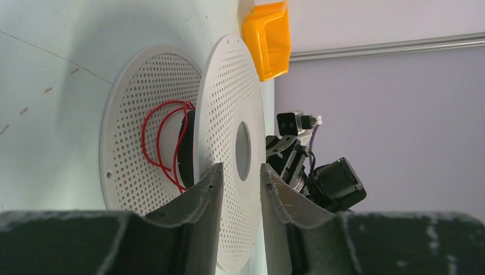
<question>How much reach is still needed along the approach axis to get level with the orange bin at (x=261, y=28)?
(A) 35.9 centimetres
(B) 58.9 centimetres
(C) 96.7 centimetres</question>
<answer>(A)</answer>
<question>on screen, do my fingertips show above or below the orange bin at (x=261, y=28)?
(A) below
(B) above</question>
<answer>(A)</answer>
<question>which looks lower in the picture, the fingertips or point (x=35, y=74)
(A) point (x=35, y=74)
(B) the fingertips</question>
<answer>(B)</answer>
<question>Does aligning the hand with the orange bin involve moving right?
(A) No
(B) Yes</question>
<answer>(B)</answer>
